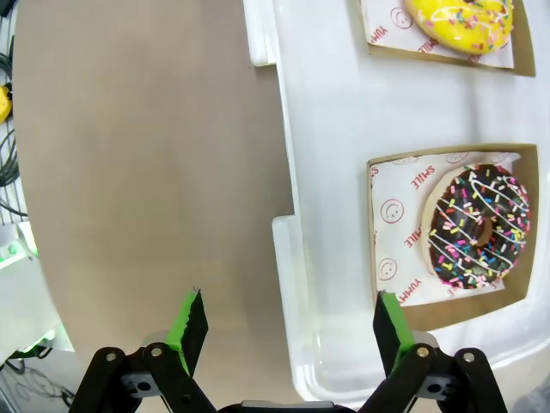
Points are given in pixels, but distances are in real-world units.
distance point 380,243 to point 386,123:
9 cm
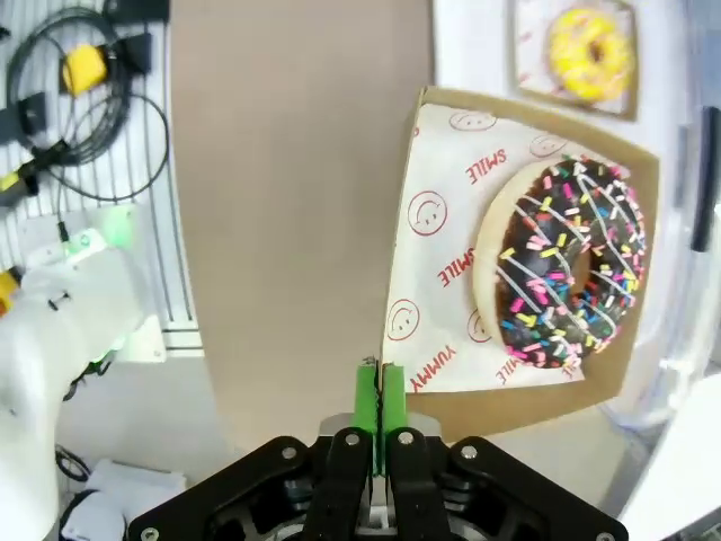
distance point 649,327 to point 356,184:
41 cm
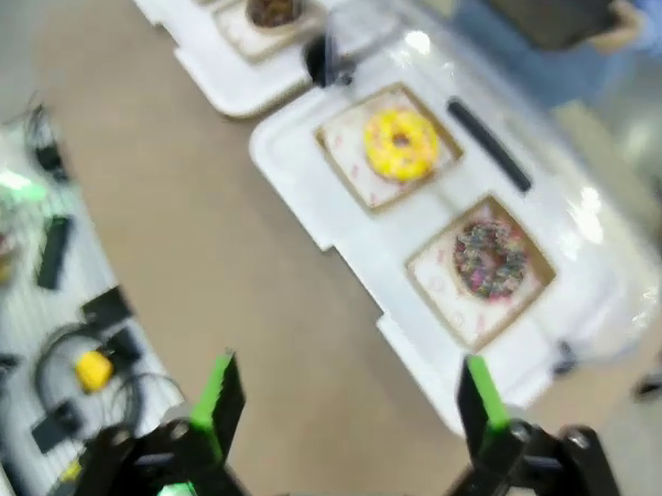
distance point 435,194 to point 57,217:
68 cm
